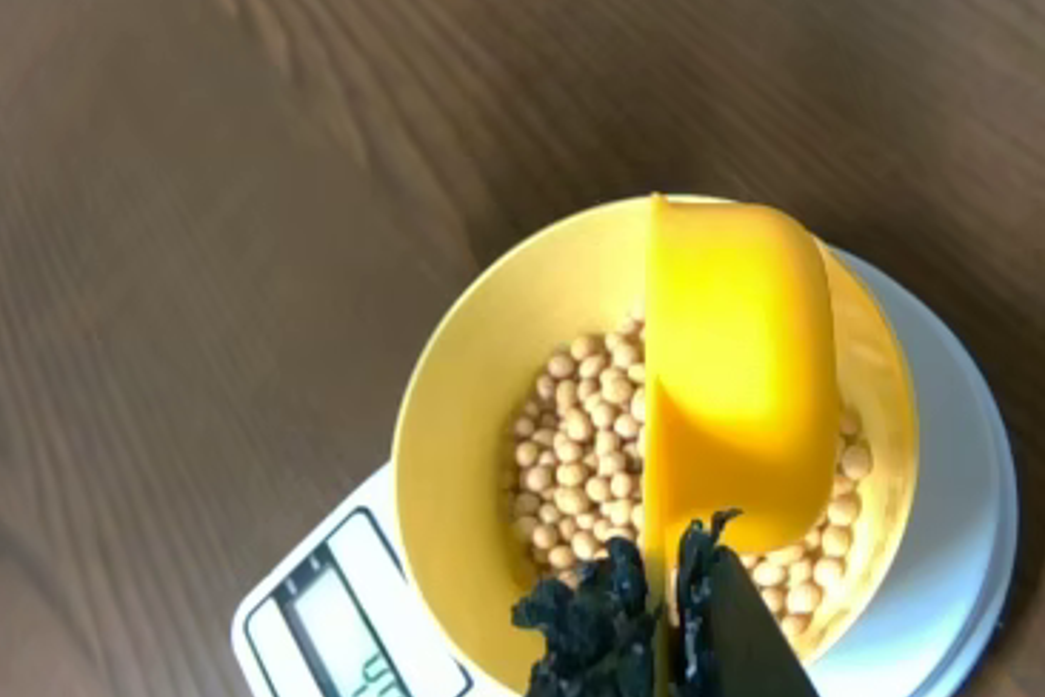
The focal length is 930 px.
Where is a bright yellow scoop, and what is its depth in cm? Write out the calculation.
Pixel: (743, 407)
Endpoints: (650, 385), (835, 389)
Apparent size = sqrt((835 - 650)^2 + (389 - 385)^2) = 185 px
True size: about 2.9 cm
Depth = focal length * true size / apparent size = 930 * 2.9 / 185 = 14.6 cm
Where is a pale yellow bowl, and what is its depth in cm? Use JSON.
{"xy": [561, 289], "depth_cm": 24.3}
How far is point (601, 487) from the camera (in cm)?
22.9
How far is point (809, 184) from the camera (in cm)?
31.5
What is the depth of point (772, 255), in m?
0.146
